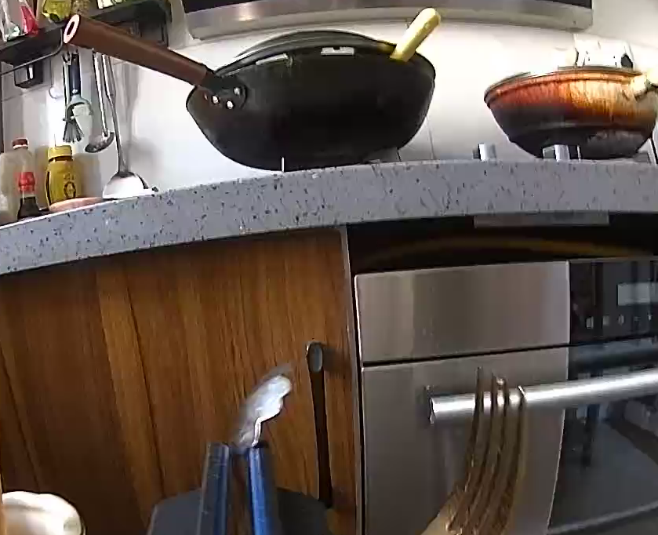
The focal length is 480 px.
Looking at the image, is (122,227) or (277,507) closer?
(277,507)

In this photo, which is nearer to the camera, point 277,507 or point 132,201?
point 277,507

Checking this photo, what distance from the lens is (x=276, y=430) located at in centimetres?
40.1

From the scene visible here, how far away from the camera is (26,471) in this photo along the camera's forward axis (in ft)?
1.30

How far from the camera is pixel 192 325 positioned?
39.3cm

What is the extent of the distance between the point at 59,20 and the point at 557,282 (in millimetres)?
977

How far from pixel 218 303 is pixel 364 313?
0.398ft

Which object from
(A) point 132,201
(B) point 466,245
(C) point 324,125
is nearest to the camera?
(A) point 132,201

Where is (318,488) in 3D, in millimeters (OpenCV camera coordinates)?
(-4, 192, 393)

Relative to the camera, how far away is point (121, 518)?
40.3 centimetres

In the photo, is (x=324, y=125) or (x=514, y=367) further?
(x=324, y=125)

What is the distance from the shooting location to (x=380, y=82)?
57.0 cm

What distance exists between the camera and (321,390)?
1.261 feet

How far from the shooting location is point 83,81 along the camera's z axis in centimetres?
87.2

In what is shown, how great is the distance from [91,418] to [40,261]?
0.16m

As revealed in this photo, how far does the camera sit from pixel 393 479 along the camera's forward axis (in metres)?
0.41

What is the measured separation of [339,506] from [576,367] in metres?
0.26

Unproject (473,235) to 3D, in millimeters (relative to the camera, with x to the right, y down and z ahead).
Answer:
(142, -34, 460)

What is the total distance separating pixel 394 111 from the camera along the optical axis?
607mm

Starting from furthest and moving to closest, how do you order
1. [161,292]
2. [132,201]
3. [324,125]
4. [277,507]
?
[324,125] → [161,292] → [132,201] → [277,507]

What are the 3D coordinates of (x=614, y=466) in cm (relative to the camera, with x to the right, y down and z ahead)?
(31.5, 19.0, 41.8)

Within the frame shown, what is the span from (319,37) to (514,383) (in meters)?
0.45

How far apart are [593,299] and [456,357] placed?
0.15 metres
